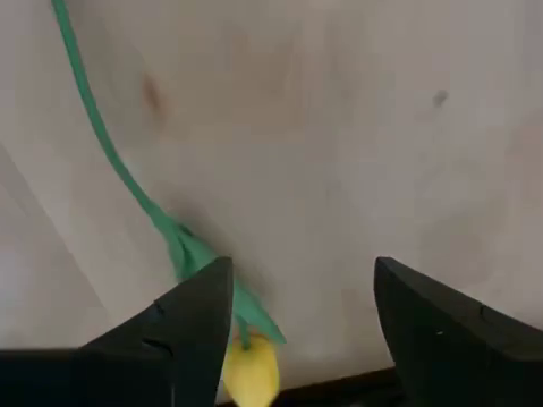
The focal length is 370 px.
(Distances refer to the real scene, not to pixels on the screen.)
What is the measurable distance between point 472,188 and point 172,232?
172mm

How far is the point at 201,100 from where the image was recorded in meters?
0.173

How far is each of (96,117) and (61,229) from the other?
0.072 metres

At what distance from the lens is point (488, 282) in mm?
250

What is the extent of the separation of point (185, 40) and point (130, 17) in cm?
2.4

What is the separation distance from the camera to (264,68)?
0.553 ft

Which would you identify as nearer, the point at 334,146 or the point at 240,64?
the point at 240,64

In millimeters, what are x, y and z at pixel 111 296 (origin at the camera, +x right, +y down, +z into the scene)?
(-101, 59, 230)

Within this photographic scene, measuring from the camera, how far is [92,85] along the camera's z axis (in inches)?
6.51

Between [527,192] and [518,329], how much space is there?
0.186 m

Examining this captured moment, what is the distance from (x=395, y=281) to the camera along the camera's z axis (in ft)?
0.292

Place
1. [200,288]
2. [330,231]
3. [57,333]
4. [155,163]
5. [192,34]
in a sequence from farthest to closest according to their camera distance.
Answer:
1. [57,333]
2. [330,231]
3. [155,163]
4. [192,34]
5. [200,288]

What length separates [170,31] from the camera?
157mm

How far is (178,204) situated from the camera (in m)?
0.200

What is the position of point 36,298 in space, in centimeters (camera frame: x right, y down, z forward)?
(-14.7, 6.0, 22.6)

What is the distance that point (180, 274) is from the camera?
216 mm

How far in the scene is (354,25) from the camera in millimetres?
162

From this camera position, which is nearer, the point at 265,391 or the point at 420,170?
the point at 420,170

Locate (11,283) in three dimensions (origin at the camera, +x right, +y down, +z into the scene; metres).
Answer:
(-0.157, 0.049, 0.219)

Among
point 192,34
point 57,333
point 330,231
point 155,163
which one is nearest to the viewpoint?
point 192,34

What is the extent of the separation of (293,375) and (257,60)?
0.758 ft

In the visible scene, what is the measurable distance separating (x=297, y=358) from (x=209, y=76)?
209mm

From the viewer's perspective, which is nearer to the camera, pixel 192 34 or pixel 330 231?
pixel 192 34
